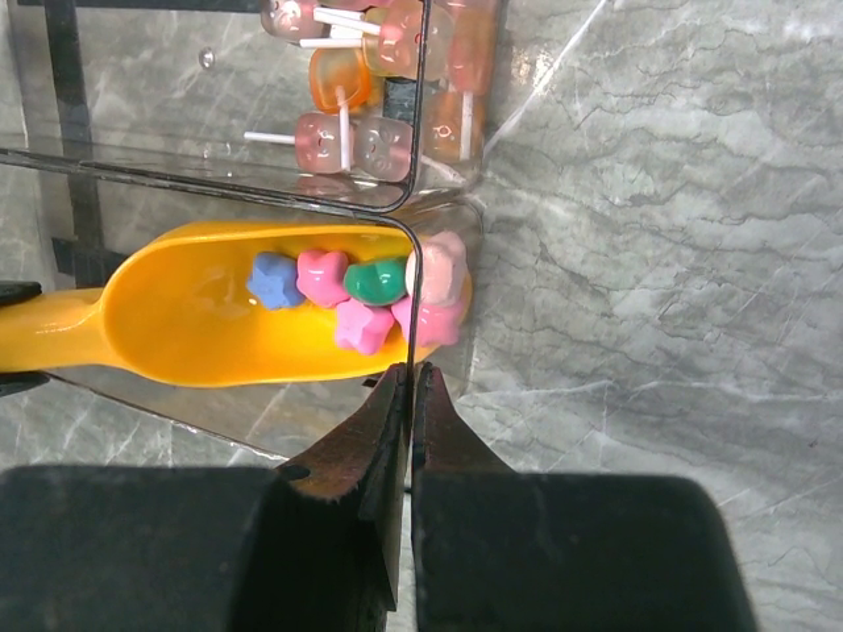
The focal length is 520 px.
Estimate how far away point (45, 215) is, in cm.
25.4
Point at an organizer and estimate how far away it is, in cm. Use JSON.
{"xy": [145, 91], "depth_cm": 21.2}
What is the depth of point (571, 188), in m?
0.164
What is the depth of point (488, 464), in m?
0.079
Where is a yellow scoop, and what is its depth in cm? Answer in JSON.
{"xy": [177, 319], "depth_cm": 18.2}
